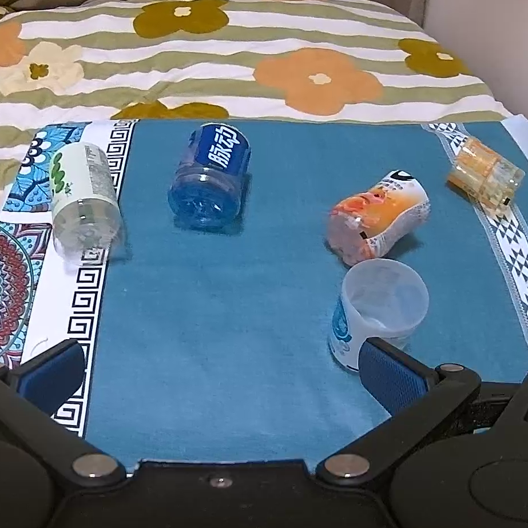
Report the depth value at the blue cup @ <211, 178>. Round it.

Close to 36cm.

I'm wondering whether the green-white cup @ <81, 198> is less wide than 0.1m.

Yes

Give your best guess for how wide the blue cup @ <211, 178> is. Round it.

I'd put it at 6cm.

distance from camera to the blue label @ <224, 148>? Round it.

The camera is 38cm from the blue label @ <224, 148>.

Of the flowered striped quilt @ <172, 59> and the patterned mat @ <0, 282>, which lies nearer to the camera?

The nearer one is the patterned mat.

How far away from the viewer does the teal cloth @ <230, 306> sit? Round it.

I'd say 35cm.

